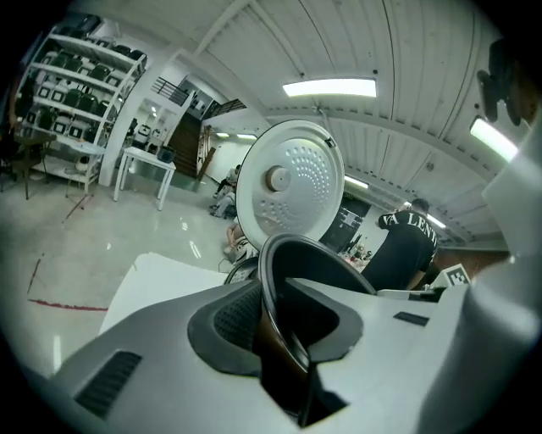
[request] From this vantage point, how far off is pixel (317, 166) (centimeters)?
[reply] The camera is 23.7 cm from pixel (317, 166).
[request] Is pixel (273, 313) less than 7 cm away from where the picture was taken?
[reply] no
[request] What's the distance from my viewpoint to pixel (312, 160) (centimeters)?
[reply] Pixel (312, 160) sits about 22.7 cm away.
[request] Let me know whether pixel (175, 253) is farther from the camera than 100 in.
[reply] no
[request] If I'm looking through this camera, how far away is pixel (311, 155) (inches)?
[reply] 8.6 in or so.
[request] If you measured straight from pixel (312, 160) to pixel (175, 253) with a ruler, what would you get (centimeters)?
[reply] That's roughly 166.6 cm.
